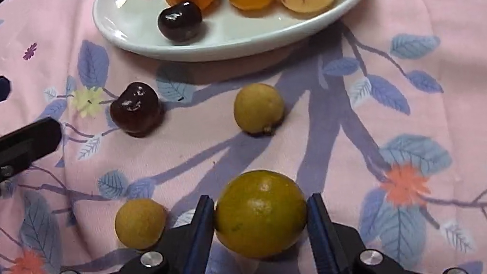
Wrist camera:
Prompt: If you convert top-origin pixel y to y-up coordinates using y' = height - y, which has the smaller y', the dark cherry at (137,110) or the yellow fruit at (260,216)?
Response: the yellow fruit

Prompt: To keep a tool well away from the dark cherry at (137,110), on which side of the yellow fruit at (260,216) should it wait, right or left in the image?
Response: right

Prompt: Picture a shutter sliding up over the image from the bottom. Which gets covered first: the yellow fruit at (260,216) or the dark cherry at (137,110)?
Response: the yellow fruit

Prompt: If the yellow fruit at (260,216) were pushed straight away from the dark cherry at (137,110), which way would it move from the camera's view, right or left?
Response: right

